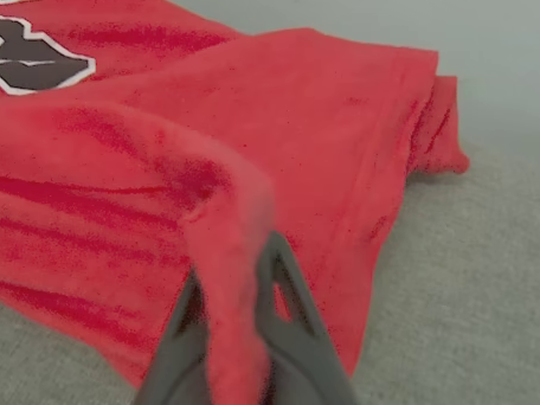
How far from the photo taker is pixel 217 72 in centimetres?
22.7

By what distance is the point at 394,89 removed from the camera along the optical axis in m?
0.228

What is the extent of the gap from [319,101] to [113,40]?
97 millimetres

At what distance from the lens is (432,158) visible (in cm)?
23.3

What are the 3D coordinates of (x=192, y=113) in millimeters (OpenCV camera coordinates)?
(-29, -33, 213)

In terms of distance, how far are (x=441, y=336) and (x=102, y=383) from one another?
0.107 metres

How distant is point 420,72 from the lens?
237mm

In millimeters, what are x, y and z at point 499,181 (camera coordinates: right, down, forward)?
(94, -9, 243)

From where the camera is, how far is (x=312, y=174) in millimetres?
197

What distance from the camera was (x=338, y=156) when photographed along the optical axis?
204mm

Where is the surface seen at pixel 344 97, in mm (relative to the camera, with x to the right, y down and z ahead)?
(28, -40, 224)

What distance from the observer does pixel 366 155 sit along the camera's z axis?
0.675 ft

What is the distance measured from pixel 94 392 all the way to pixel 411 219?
0.423ft

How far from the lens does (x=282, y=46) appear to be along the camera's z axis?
0.241 m

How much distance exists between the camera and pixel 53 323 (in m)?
0.171

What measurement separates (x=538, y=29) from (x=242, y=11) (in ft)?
0.641
